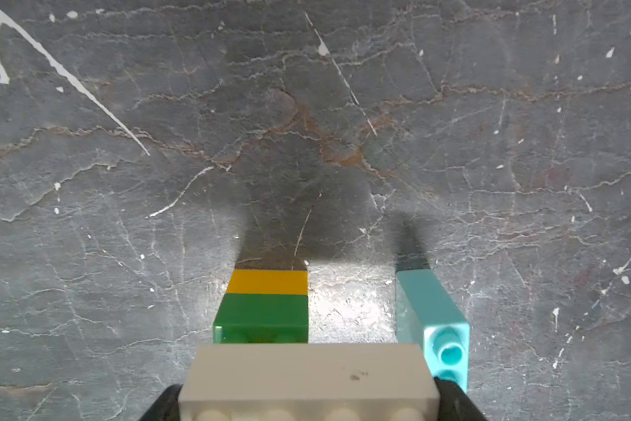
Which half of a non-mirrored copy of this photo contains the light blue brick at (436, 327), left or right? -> Right.
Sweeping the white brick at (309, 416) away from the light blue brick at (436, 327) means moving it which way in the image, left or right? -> Left.
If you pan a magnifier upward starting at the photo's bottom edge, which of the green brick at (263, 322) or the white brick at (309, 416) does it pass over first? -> The white brick.
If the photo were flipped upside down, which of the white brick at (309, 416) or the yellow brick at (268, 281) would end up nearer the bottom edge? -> The yellow brick.
